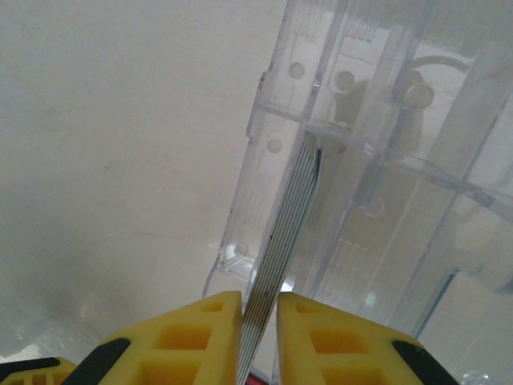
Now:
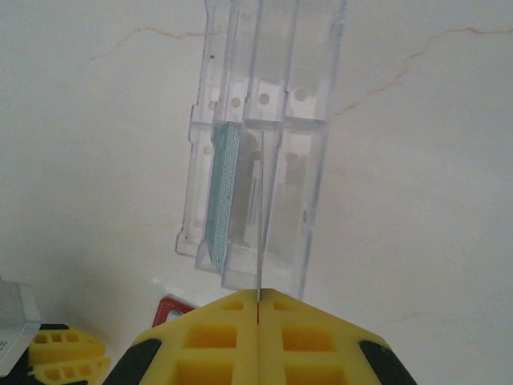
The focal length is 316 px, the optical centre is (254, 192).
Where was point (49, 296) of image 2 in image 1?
[43, 295]
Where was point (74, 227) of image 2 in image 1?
[61, 222]
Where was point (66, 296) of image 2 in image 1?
[61, 299]
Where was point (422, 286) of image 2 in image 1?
out of view
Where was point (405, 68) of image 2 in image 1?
out of view
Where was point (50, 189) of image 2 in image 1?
[28, 171]
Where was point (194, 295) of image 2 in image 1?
hidden
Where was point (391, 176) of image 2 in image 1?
out of view
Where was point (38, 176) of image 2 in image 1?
[14, 153]
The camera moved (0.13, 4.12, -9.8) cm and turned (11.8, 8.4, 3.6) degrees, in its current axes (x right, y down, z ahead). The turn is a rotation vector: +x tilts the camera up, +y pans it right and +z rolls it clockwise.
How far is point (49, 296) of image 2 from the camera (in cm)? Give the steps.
Same point in image 1: (43, 295)
Lens distortion: small
With the camera's turn undone = (43, 295) rotated by (-11.8, -8.4, -3.6) degrees = (-50, 412)
Parallax in y = 412 - 296 = 116 px
Pixels from centre = 412 - 192 = 220 px
Depth = (focal length * move down - pixels from centre * move ahead) / parallax = (316 * 4.12 - 220 * (-9.8)) / 116 = (1301.92 - (-2156)) / 116 = 3457.92 / 116 = 29.8 cm
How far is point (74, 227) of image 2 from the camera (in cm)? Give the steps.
Same point in image 1: (61, 222)
Lens distortion: small
With the camera's turn undone = (61, 222) rotated by (-11.8, -8.4, -3.6) degrees = (-17, 314)
Parallax in x = -17 - 74 = -91 px
Pixels from centre = -17 - 254 = -271 px
Depth = (focal length * move right - pixels from centre * move ahead) / parallax = (316 * 0.13 - (-271) * (-9.8)) / (-91) = (41.08 - 2655.8) / (-91) = -2614.72 / (-91) = 28.7 cm
